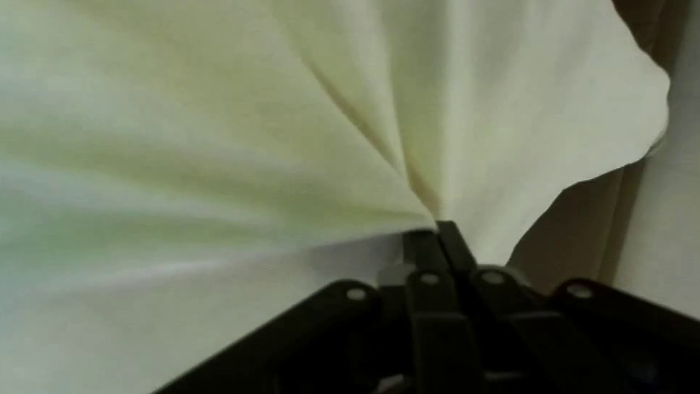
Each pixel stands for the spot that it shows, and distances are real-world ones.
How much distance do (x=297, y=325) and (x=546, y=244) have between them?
568 mm

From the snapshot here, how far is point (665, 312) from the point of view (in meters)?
0.114

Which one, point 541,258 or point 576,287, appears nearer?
point 576,287

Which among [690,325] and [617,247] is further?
[617,247]

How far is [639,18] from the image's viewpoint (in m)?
0.533

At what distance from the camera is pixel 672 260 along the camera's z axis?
0.650 metres

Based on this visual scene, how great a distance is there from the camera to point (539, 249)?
24.72 inches

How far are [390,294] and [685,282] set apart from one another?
25.76 inches

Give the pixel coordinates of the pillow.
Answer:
(184, 132)

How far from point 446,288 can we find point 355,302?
23 millimetres

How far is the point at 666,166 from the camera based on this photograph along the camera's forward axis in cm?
62.3

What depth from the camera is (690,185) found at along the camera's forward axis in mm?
609

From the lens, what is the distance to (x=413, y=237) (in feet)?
0.521

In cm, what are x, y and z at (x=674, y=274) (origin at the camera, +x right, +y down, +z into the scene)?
(39.5, 9.5, 65.4)

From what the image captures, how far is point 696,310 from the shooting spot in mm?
645

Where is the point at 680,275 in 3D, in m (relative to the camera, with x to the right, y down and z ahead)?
(0.398, 0.095, 0.648)

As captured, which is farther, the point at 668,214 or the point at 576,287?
the point at 668,214

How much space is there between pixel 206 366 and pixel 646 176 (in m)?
0.669
